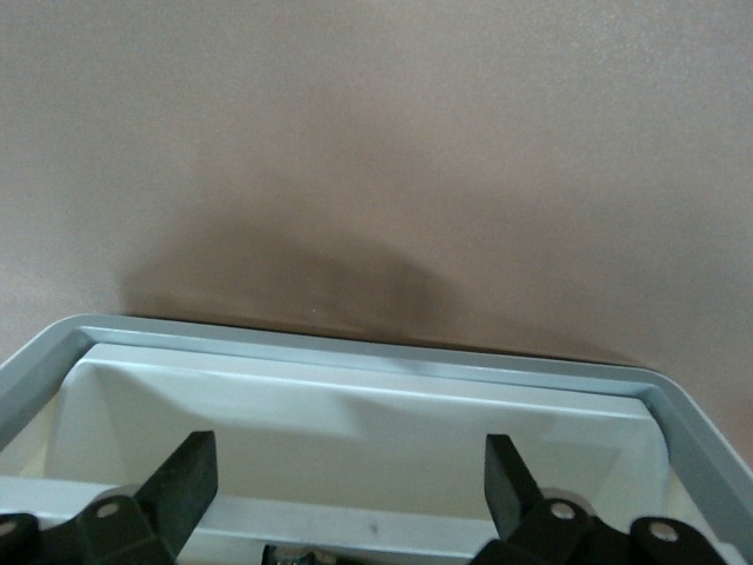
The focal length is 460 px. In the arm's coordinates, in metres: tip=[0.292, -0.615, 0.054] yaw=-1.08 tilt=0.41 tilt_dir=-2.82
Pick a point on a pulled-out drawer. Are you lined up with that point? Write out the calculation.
Pulled-out drawer: pixel (377, 359)
Where the gripper would land: (360, 401)
Offset right in the picture: about 0.006 m
Offset up in the picture: about 0.011 m
Picture right, in the arm's axes = (cos(yaw), sin(yaw)) = (cos(-1.08), sin(-1.08)) = (0.471, -0.882)
Picture up, in the arm's axes = (-sin(yaw), cos(yaw)) = (0.882, 0.471)
Move = offset right * picture right + offset up * picture up = 0.006 * (0.471, -0.882) + 0.011 * (0.882, 0.471) = (0.013, 0.000) m
Target = tip + move = (0.292, -0.615) + (0.013, 0.000) = (0.305, -0.615) m
Distance to move = sqrt(0.013^2 + 0.000^2) = 0.013 m
Lined up (within 0.02 m)? 0.013 < 0.02, so yes
